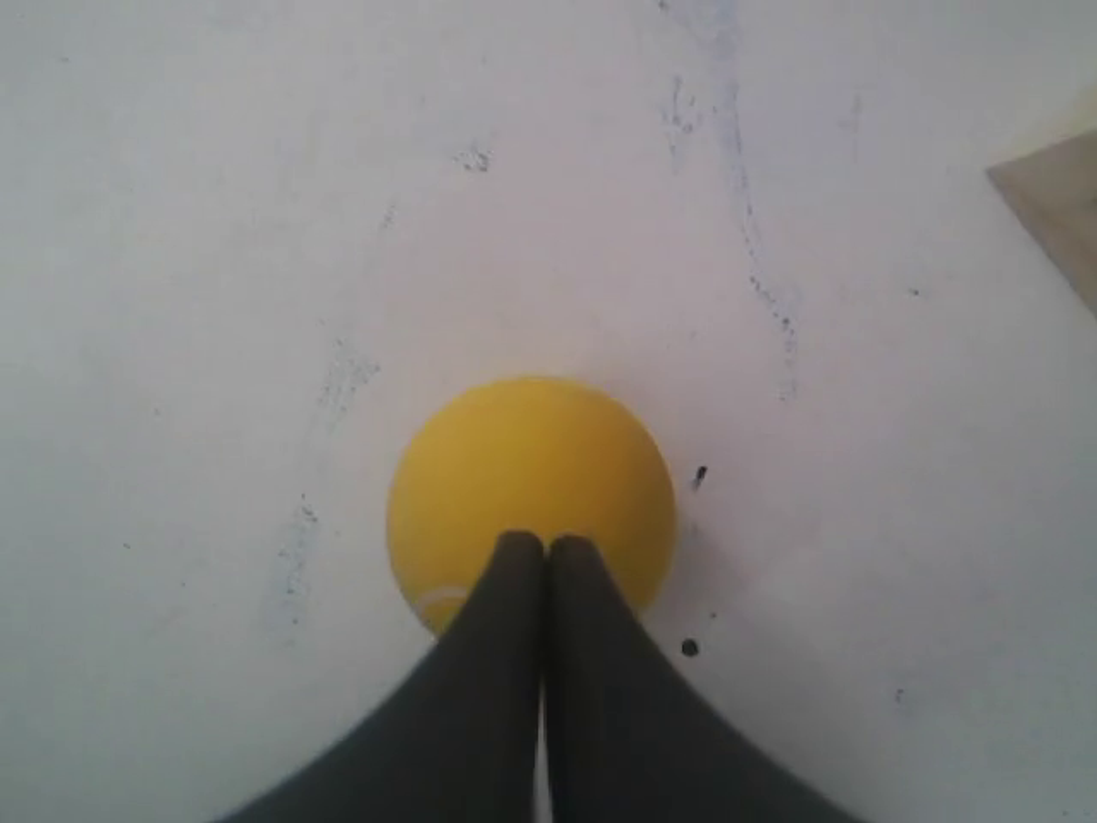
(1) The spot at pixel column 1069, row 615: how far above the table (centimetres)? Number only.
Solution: 0.0
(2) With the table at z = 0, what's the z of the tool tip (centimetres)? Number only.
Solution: 8.1
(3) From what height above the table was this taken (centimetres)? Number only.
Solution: 19.9
